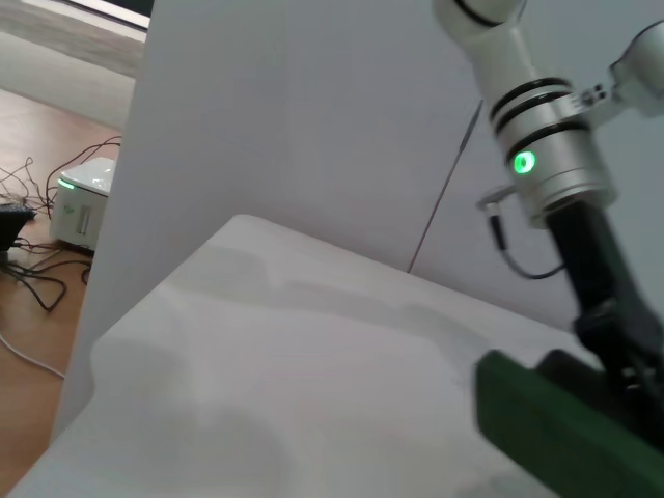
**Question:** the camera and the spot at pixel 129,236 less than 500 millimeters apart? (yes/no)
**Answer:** No.

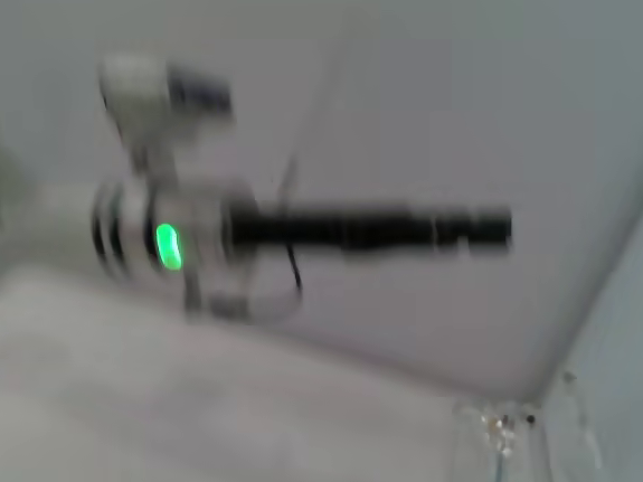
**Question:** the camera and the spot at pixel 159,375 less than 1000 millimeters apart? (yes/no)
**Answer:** Yes.

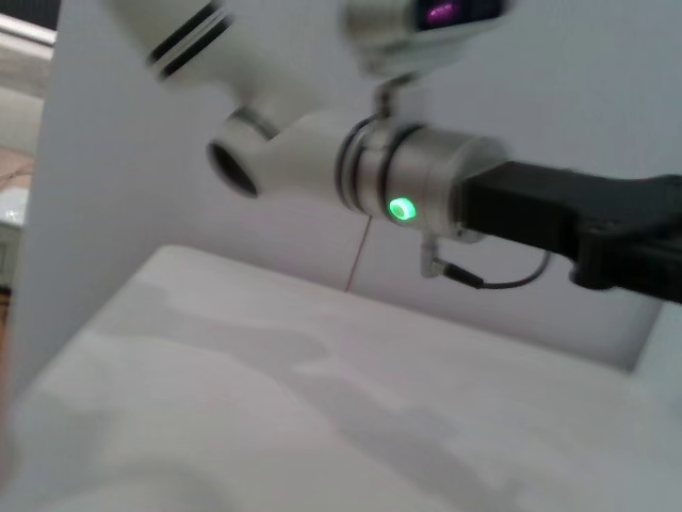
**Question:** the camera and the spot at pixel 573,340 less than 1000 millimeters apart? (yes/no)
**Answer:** Yes.

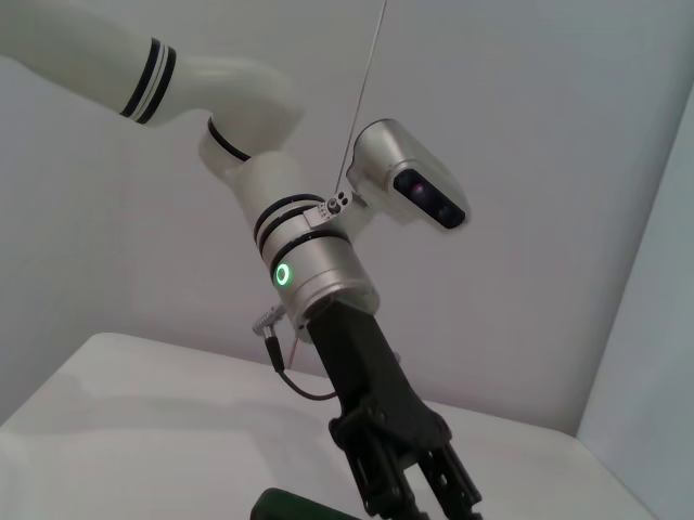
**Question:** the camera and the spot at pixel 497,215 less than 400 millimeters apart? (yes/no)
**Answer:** No.

